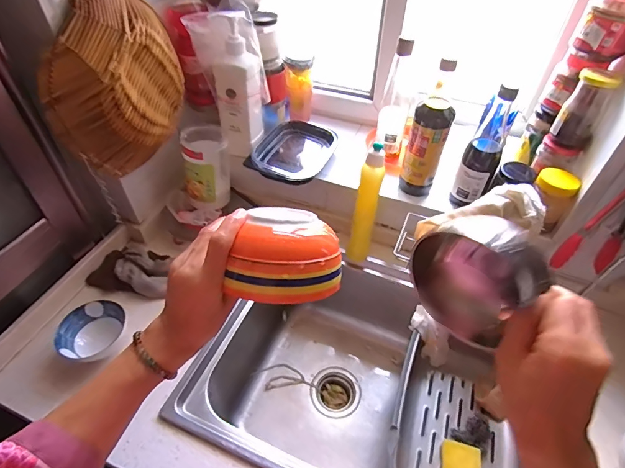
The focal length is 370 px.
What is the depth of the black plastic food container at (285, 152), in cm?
86.4
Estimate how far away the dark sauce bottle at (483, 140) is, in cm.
69.3
